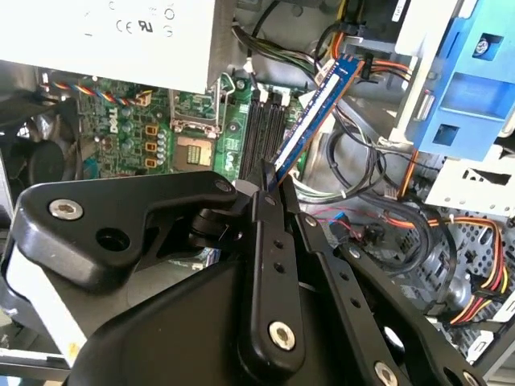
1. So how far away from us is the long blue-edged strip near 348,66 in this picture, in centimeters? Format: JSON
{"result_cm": 13.4}
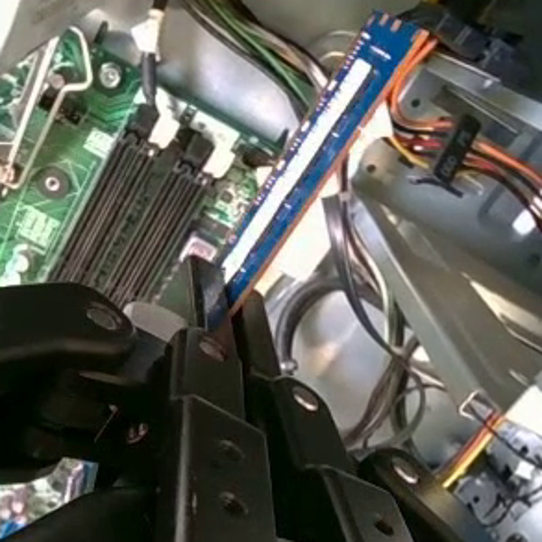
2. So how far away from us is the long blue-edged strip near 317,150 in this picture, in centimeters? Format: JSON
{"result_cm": 14.3}
